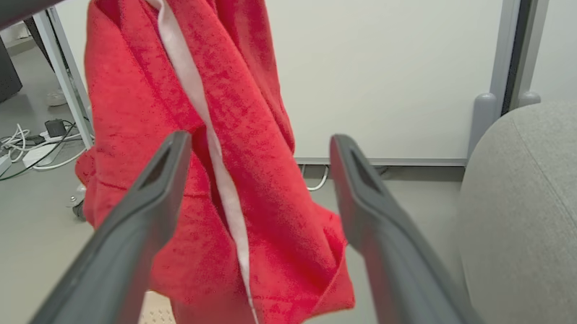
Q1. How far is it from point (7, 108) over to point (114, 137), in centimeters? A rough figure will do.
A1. 215 cm

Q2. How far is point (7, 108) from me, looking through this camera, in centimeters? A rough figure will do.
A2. 172 cm

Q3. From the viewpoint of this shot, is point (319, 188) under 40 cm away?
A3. Nope

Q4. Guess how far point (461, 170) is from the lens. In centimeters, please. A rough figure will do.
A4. 92 cm

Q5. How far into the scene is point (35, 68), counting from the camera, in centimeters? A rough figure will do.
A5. 230 cm

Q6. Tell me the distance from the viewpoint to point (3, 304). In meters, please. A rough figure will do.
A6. 0.70 m

